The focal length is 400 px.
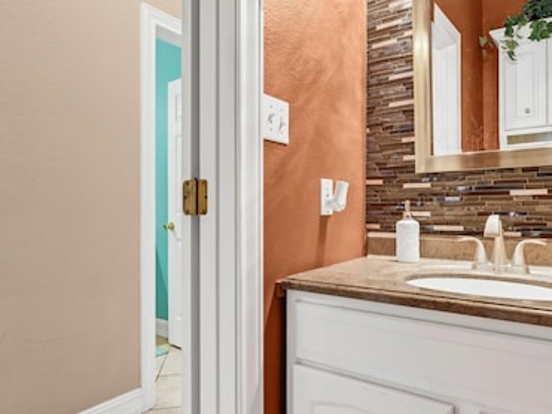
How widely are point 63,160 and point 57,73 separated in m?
0.37

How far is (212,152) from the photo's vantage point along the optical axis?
0.97 meters

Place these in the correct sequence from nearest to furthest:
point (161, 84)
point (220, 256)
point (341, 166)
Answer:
point (220, 256) < point (341, 166) < point (161, 84)

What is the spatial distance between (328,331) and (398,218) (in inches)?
26.7

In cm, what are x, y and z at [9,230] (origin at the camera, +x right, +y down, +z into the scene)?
(-106, 9, 166)

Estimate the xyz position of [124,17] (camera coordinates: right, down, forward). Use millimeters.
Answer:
(-750, -946, 2045)

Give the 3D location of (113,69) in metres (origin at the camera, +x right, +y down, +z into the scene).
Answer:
(-0.79, -0.67, 2.01)

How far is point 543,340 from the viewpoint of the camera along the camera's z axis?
2.29ft

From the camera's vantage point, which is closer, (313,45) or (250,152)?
(250,152)

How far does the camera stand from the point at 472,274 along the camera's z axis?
44.5 inches

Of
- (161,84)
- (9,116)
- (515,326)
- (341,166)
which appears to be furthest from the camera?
(161,84)

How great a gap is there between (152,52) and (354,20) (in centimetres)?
115

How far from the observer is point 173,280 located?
299cm

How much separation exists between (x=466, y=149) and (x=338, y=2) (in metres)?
0.68

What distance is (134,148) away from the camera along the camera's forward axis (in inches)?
82.7

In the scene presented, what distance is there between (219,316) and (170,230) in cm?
201

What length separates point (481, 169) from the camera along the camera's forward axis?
1325 millimetres

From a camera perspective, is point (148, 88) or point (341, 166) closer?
point (341, 166)

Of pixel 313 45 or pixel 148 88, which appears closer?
pixel 313 45

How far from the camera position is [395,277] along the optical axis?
107 cm

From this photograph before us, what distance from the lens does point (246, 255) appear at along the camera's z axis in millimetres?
950

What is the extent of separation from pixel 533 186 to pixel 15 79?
198cm

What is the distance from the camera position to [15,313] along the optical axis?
5.49 feet
